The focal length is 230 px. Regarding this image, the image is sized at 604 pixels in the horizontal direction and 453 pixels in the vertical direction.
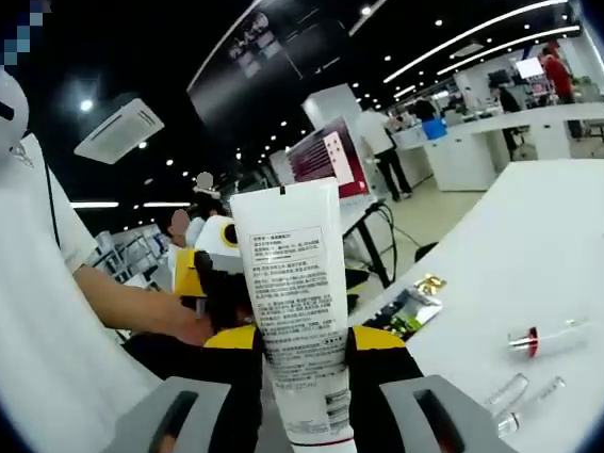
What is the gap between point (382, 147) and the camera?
3070 mm

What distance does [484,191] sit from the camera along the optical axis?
2.028 meters

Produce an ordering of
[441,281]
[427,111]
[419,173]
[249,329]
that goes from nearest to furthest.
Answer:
[249,329] → [441,281] → [419,173] → [427,111]

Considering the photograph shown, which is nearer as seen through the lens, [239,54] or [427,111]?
[239,54]

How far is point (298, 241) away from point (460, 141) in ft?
9.266

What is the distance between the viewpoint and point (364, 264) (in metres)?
2.047

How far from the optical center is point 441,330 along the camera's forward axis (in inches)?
12.04

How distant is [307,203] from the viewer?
96 mm

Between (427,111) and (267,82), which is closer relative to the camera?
(267,82)

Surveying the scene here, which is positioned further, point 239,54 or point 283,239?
point 239,54

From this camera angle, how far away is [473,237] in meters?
0.472

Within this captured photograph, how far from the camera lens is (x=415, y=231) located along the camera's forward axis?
217.8 cm

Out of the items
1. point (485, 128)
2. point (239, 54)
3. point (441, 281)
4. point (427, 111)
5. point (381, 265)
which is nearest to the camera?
point (441, 281)

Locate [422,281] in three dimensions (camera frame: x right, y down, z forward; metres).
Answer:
(0.276, 0.127, 0.454)

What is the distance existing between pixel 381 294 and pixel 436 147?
268.2cm

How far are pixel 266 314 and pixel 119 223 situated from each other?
581.0cm

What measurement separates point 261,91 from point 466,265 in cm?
69.9

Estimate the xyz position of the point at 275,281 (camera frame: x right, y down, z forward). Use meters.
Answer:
(-0.012, 0.024, 0.096)

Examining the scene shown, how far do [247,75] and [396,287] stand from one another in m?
0.713

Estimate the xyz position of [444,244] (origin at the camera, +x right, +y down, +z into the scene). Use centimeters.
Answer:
(39.0, 4.9, 52.7)

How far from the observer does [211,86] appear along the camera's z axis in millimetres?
633

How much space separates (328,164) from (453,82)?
5.890 meters

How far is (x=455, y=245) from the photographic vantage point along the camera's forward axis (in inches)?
19.41
